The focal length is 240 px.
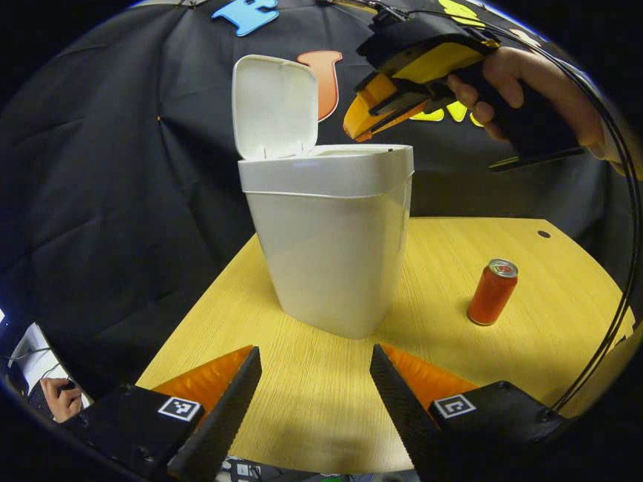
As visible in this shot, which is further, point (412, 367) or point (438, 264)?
point (438, 264)

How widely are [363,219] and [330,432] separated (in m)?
0.28

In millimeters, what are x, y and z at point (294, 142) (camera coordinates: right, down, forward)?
(-45, -187, 361)

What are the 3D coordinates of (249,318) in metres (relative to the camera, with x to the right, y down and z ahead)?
(-0.125, 0.151, 0.377)

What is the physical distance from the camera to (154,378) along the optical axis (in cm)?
23.8

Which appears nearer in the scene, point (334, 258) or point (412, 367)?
point (412, 367)

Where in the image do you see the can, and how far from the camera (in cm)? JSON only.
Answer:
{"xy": [493, 291], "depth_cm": 27.6}

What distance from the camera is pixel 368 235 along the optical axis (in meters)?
0.24

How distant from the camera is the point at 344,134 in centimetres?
58.0

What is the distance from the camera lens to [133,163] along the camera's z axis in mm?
516

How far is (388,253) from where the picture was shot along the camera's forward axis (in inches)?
11.09

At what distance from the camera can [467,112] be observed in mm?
485

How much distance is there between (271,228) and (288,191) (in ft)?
0.23

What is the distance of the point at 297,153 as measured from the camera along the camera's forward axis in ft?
1.24

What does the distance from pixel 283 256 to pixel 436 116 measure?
1.926 ft

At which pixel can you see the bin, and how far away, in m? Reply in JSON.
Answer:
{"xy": [331, 234], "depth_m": 0.253}

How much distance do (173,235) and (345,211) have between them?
0.68 meters

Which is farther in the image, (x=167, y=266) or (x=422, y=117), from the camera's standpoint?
(x=167, y=266)

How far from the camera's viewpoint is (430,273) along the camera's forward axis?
1.515ft

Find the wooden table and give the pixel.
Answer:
(549,308)
